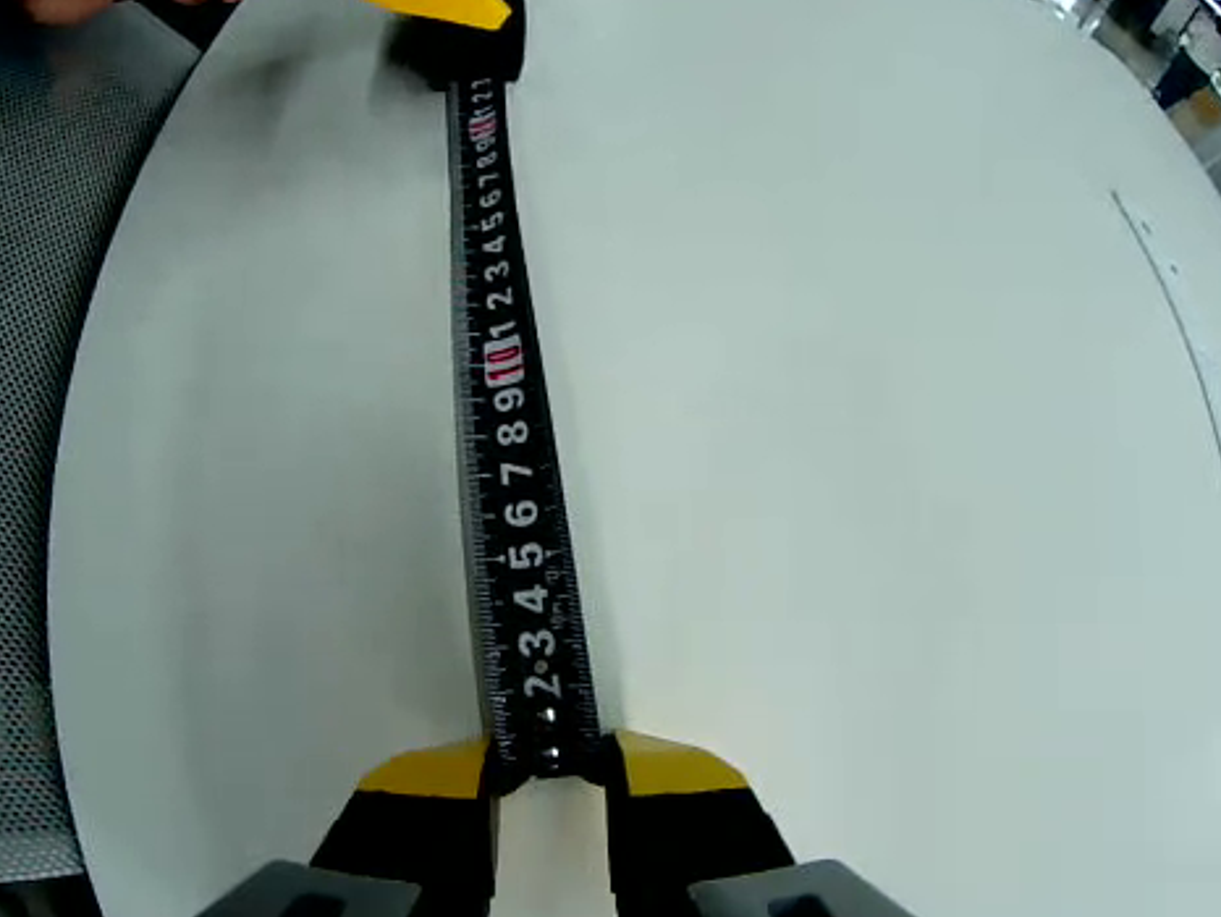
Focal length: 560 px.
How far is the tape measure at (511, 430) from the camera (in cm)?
13.4
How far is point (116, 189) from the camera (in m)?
0.202
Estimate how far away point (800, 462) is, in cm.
14.0
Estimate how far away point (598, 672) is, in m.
0.130
